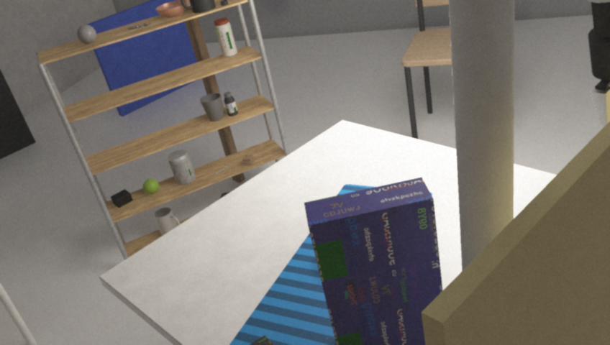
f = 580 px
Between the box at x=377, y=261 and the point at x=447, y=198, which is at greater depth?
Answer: The point at x=447, y=198
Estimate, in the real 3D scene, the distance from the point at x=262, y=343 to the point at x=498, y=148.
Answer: About 579 mm
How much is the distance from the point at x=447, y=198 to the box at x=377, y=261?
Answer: About 506 mm
